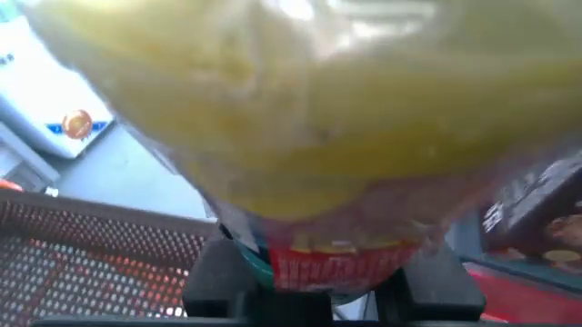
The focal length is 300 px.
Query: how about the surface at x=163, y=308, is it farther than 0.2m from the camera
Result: yes
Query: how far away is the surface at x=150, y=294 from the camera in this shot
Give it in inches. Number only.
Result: 13.4
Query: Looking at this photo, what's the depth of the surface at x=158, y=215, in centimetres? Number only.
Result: 31.8
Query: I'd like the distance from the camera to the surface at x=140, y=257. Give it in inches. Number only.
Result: 14.1
